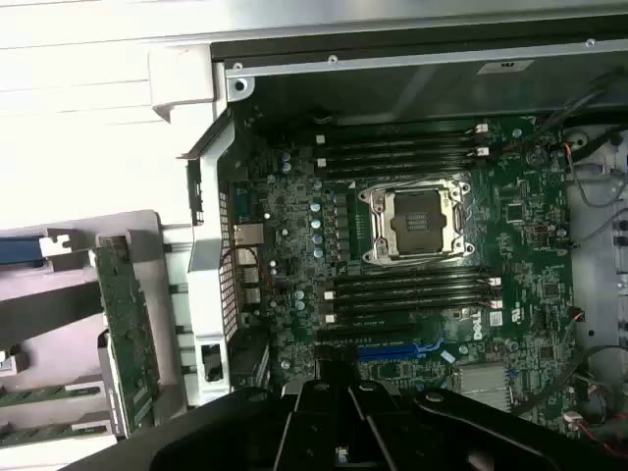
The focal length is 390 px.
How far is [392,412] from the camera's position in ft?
0.304

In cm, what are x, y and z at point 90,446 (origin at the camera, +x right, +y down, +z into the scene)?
(-21.5, 20.0, 36.9)

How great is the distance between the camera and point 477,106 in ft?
1.076

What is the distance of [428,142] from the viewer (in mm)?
350

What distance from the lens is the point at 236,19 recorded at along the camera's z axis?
36.2 centimetres

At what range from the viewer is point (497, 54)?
0.206 metres

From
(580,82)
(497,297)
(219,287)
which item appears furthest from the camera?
(497,297)

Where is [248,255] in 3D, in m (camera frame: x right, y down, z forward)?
(-0.054, 0.013, 0.327)

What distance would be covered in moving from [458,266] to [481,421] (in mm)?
281

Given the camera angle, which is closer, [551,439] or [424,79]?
[551,439]

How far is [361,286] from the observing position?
0.354 m

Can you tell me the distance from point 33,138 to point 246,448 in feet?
1.306

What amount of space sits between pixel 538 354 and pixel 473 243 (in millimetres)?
122

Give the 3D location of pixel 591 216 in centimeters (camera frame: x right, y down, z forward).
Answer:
(26.6, -2.3, 36.5)

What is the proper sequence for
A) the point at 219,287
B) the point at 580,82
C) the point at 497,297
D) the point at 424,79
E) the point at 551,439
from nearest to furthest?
the point at 551,439
the point at 219,287
the point at 424,79
the point at 580,82
the point at 497,297

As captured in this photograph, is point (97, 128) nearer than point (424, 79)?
No

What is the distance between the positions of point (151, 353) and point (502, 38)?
13.98 inches

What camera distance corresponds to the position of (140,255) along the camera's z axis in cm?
36.2

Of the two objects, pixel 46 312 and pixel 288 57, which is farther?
pixel 46 312

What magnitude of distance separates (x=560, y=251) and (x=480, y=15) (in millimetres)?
234

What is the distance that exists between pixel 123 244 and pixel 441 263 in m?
0.281

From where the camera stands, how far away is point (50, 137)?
36.6 centimetres

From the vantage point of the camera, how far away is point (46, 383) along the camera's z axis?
36.2 centimetres
